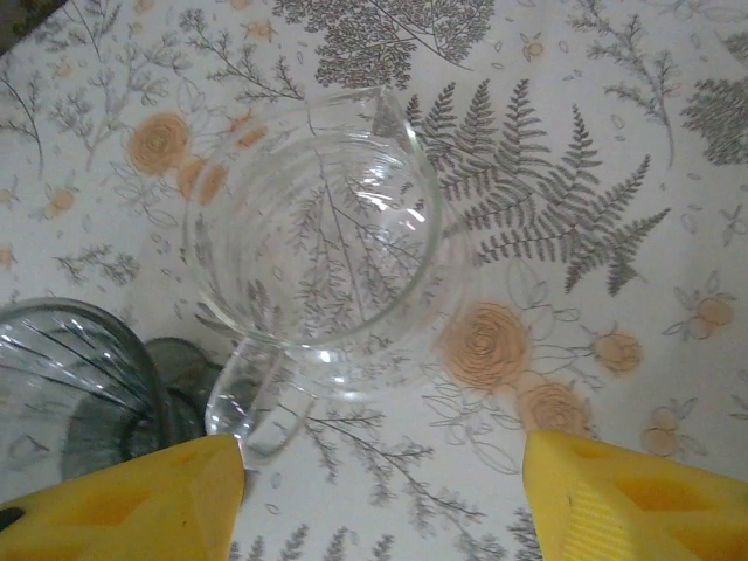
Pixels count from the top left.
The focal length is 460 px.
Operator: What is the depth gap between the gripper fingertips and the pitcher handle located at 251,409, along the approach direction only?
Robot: approx. 101 mm
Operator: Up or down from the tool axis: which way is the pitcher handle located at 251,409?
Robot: down
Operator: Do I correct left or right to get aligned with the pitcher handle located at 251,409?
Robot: left
